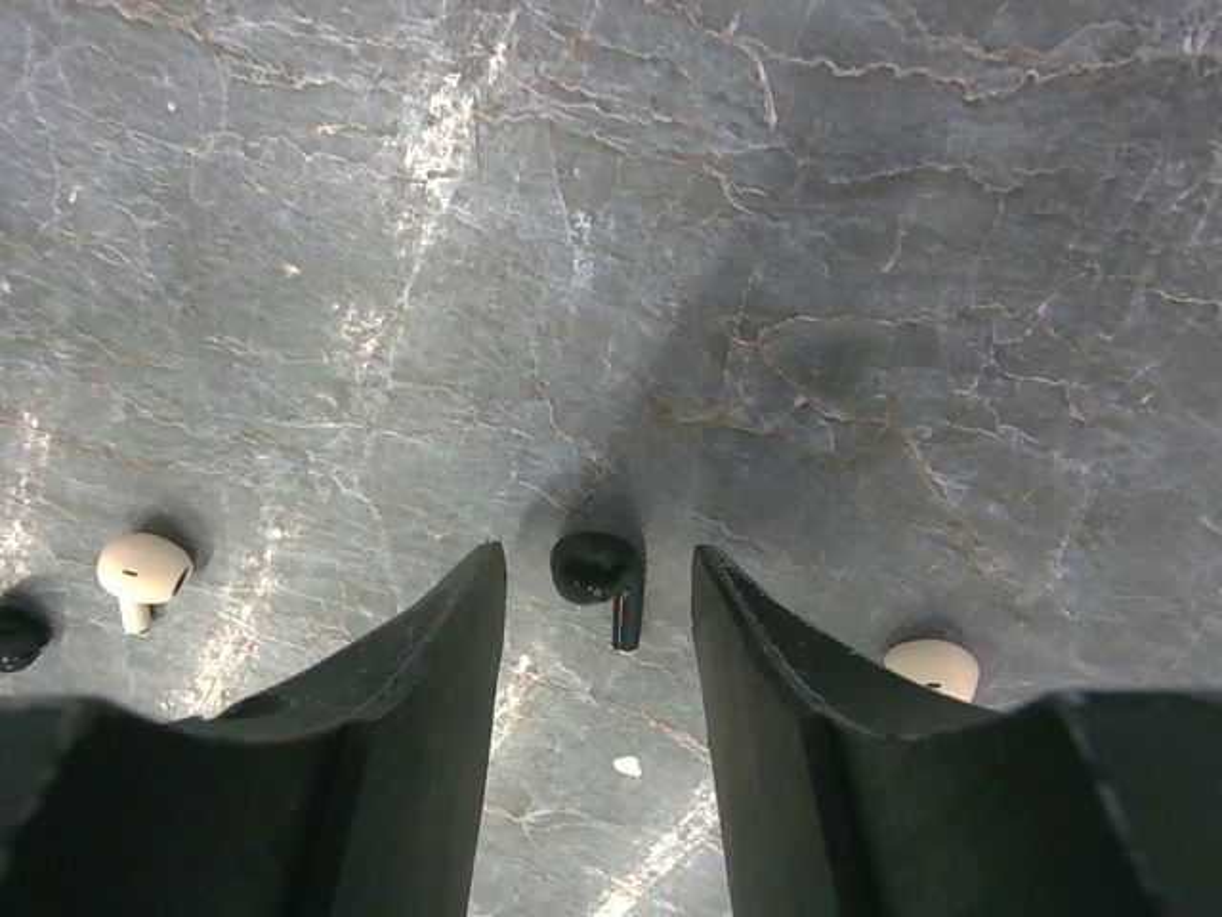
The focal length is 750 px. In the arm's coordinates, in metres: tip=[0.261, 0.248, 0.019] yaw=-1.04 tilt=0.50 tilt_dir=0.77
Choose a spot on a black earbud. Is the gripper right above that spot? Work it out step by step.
Black earbud: pixel (596, 564)
Where the gripper would land: (598, 563)
Error right in the picture ≈ 0.000 m
Error up in the picture ≈ 0.000 m
Picture right, in the arm's axes = (cos(yaw), sin(yaw)) = (cos(-1.04), sin(-1.04)) = (0.506, -0.862)
Picture up, in the arm's axes = (-sin(yaw), cos(yaw)) = (0.862, 0.506)
Move = error right * picture right + error up * picture up = 0.000 * (0.506, -0.862) + 0.000 * (0.862, 0.506) = (0.000, 0.000) m
New position = tip + move = (0.261, 0.248) + (0.000, 0.000) = (0.261, 0.248) m
Distance to move = sqrt(0.000^2 + 0.000^2) = 0.000 m
Lined up (within 0.02 m)? 0.000 < 0.02, so yes
